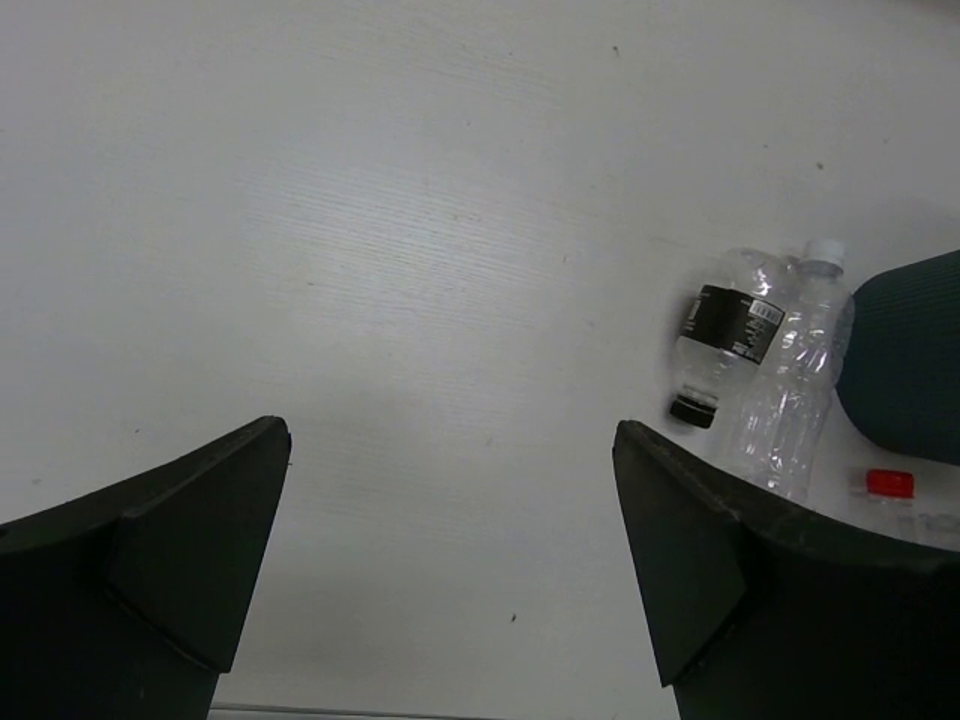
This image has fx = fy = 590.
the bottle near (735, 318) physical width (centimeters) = 6.0
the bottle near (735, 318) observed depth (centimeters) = 41.3
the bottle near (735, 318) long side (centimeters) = 13.6
